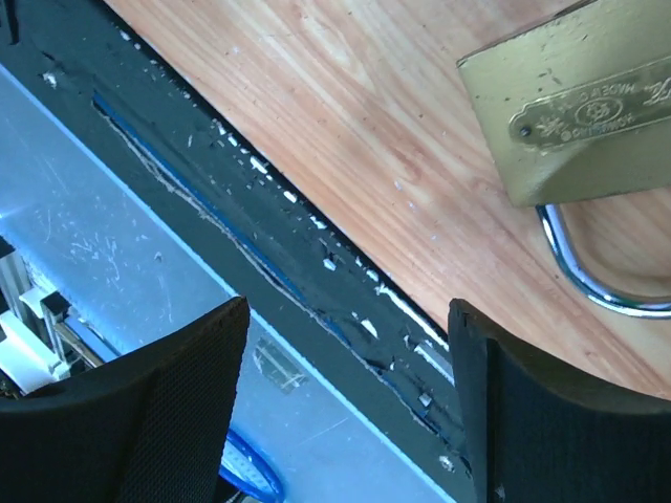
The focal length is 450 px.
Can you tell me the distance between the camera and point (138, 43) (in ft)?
0.778

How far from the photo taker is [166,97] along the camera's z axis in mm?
248

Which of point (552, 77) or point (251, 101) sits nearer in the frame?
point (552, 77)

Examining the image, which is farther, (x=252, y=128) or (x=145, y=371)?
(x=252, y=128)

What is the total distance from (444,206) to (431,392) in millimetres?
129

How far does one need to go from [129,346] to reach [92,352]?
5.28 inches

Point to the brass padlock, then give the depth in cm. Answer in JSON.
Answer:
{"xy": [624, 115], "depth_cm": 10.9}

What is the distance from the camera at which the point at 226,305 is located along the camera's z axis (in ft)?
0.441

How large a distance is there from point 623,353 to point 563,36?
4.80 inches

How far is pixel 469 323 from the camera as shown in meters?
0.114

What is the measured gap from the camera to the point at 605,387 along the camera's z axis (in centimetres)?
7.4

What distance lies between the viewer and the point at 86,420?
0.064m

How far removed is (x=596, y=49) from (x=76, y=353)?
80.8 cm

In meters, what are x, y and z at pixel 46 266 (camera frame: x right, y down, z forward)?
(-0.370, 0.019, 0.602)

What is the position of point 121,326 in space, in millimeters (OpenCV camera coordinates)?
(-252, 88, 549)

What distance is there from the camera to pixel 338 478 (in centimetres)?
42.2

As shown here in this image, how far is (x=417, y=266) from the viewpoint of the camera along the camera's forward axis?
0.206 metres

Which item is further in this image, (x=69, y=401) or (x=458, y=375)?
(x=458, y=375)
